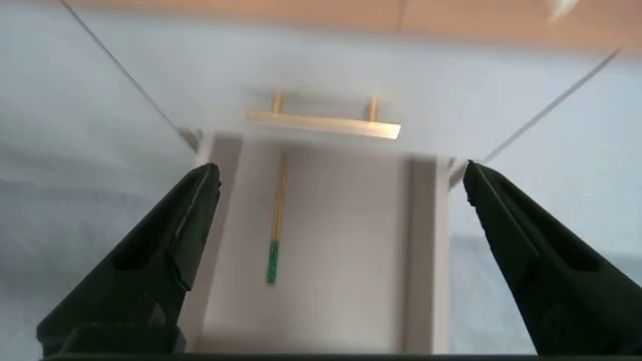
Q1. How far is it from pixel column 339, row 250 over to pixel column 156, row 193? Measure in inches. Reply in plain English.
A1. As the crow flies, pixel column 339, row 250 to pixel column 156, row 193 is 17.3 in.

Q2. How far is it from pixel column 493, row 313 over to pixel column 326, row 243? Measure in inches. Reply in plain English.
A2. As the crow flies, pixel column 493, row 313 to pixel column 326, row 243 is 22.3 in.

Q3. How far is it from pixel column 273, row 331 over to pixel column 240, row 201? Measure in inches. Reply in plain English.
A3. As the crow flies, pixel column 273, row 331 to pixel column 240, row 201 is 9.1 in.

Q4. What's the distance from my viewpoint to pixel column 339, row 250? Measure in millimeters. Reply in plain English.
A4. The distance between the lens and pixel column 339, row 250 is 577 mm.

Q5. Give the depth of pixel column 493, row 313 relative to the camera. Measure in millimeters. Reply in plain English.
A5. Pixel column 493, row 313 appears at a camera distance of 845 mm.

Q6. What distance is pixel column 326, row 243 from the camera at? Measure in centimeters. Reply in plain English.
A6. In camera coordinates, pixel column 326, row 243 has a depth of 58.1 cm.

